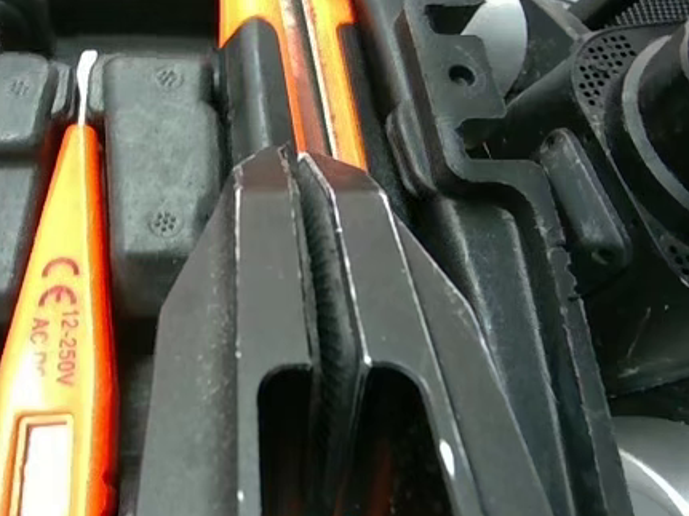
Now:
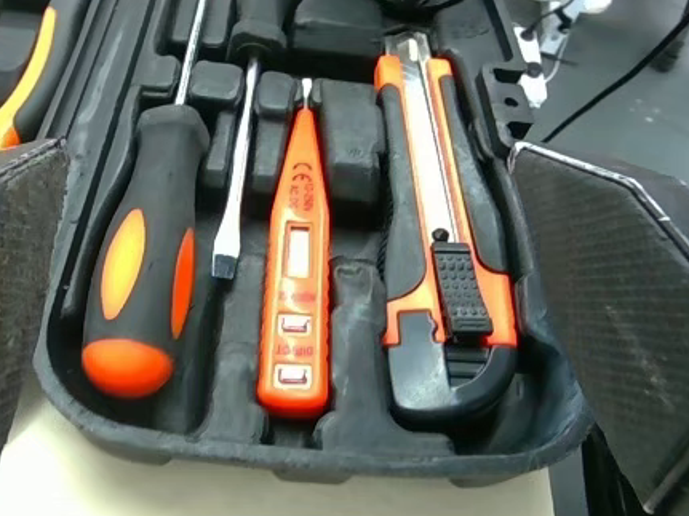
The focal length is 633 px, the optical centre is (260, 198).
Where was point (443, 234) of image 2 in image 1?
moved
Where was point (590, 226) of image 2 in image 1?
on the gripper
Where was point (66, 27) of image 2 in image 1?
out of view
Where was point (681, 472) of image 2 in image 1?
on the gripper
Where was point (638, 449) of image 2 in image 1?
on the gripper
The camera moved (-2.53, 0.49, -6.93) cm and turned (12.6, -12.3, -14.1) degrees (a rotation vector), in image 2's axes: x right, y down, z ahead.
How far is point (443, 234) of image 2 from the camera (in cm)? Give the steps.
In image 1: it moved, so can't triangulate
Estimated depth: about 19.7 cm
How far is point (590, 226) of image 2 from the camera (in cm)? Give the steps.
In image 1: it moves with the camera, so can't triangulate
Estimated depth: about 7.7 cm
